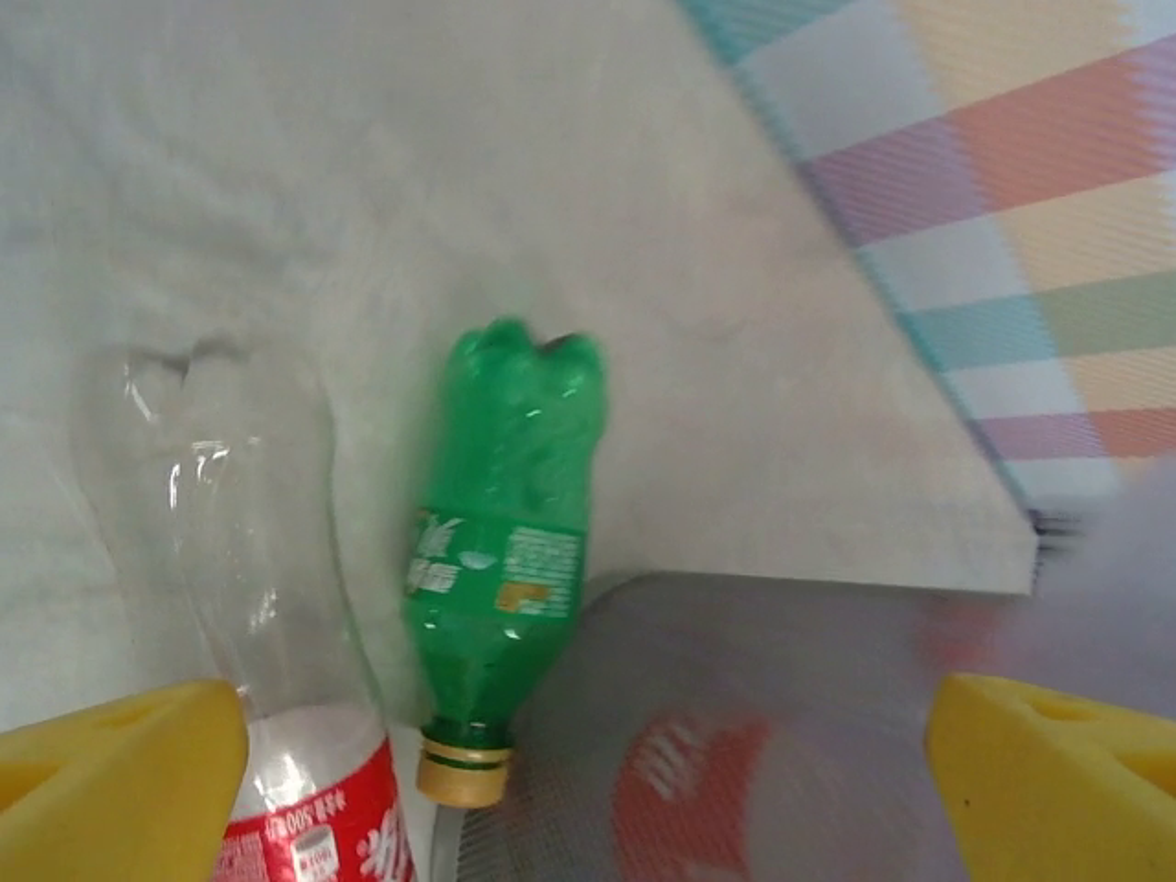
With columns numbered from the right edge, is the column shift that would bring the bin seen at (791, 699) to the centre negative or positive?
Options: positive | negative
positive
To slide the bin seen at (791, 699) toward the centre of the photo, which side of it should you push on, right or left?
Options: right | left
right
